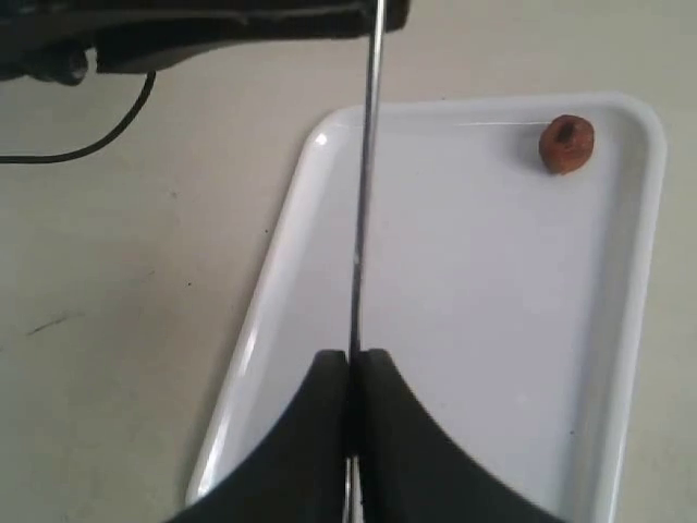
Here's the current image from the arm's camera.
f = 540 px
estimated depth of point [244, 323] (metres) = 0.302
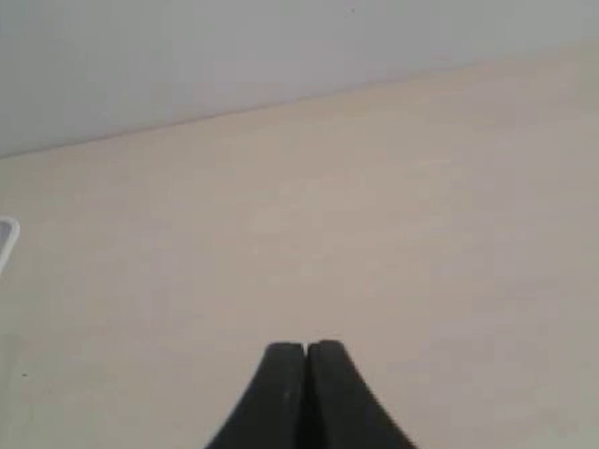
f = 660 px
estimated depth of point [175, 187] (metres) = 0.551
